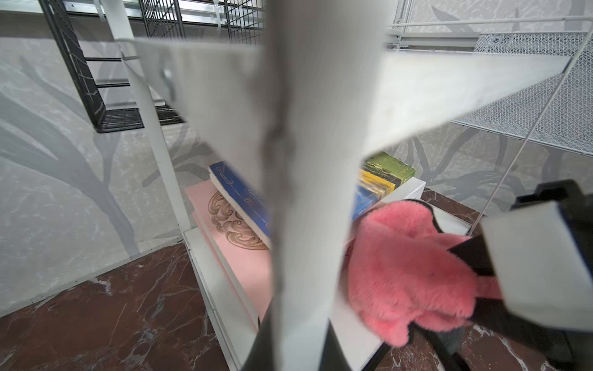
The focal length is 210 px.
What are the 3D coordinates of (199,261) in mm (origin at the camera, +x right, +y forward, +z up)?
(-97, 207, -72)

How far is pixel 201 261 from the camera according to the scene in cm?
20.8

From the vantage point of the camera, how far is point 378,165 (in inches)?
10.52

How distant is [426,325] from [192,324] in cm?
32.7

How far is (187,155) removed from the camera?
431mm

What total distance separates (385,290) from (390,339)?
0.04 metres

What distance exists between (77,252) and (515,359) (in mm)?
734

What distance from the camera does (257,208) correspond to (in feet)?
0.63

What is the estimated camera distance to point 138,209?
1.353 ft

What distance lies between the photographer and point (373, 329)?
0.16 metres

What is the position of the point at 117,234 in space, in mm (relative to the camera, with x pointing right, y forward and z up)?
(-350, 406, -90)

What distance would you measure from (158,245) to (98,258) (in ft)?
0.32

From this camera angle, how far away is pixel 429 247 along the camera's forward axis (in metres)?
0.14

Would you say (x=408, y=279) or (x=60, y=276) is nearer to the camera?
(x=408, y=279)

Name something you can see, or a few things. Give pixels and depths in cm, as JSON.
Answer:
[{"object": "pink cloth", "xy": [408, 266], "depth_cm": 14.6}]

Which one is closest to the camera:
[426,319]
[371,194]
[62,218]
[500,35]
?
[426,319]

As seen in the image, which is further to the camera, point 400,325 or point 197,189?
point 197,189

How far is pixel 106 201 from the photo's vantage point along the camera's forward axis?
375mm
